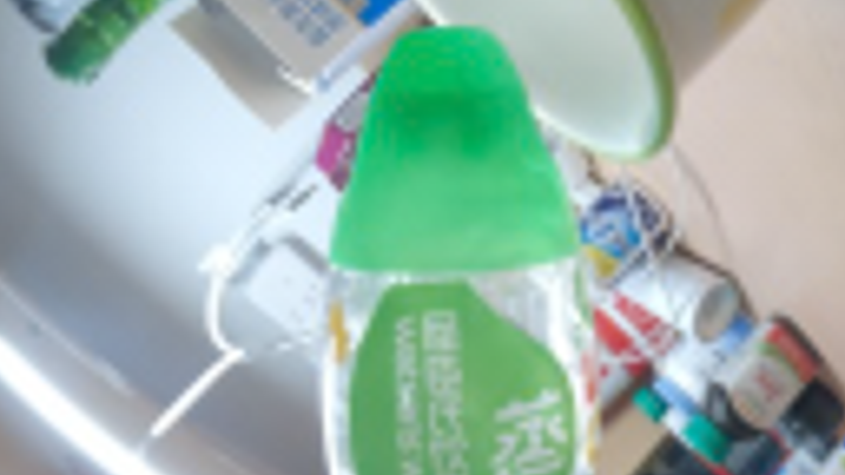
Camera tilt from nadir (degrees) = 90
